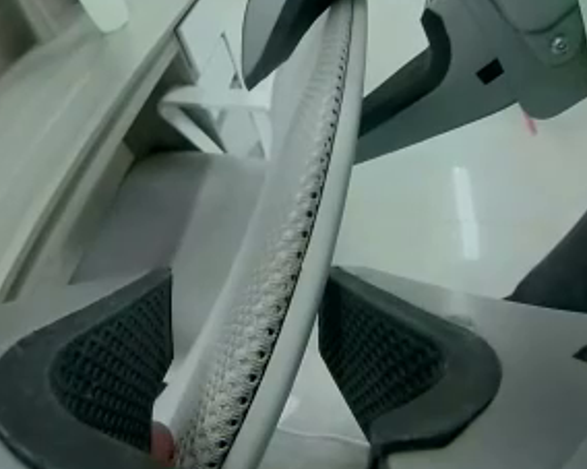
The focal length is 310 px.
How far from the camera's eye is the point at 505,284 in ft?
2.900

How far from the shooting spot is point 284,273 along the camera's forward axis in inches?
3.53

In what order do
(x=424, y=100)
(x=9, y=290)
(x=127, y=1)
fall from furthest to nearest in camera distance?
(x=127, y=1) → (x=9, y=290) → (x=424, y=100)

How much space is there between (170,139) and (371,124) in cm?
77.7

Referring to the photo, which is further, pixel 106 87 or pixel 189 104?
pixel 189 104

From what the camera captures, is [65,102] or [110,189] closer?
[65,102]

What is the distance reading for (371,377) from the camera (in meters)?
0.084

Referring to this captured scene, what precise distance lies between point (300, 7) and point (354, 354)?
0.124 metres

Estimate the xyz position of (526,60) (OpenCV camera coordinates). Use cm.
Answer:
(7.6, -4.7, 7.9)

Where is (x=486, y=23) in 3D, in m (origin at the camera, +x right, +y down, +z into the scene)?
(0.063, -0.058, 0.075)

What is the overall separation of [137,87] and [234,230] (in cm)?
32.0

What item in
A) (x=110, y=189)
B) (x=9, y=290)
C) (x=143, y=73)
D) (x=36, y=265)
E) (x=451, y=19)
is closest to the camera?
(x=451, y=19)

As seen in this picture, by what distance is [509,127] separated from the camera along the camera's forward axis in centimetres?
104.8

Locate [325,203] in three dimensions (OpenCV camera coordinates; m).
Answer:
(0.010, -0.009, 0.097)

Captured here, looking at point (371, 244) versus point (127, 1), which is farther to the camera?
point (371, 244)

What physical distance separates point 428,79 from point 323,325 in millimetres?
91

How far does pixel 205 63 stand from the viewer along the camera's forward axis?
1.969 ft

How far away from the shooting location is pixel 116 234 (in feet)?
2.130

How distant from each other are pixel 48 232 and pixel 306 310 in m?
0.368

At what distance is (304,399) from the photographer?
0.818 metres

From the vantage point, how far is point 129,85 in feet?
1.166

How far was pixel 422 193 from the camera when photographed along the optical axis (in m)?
1.018

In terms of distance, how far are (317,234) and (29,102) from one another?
0.541 meters
